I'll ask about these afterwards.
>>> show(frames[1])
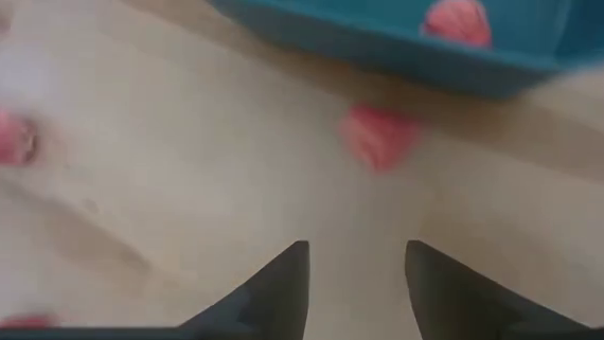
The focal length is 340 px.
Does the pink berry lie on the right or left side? left
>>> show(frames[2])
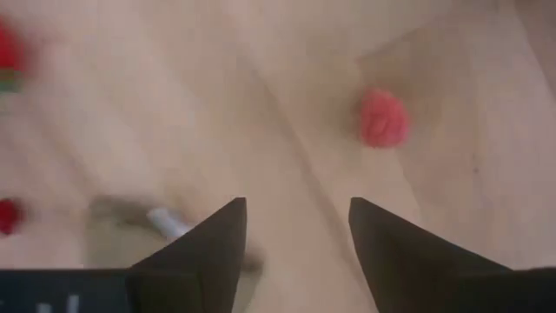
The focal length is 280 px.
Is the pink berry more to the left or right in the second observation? right
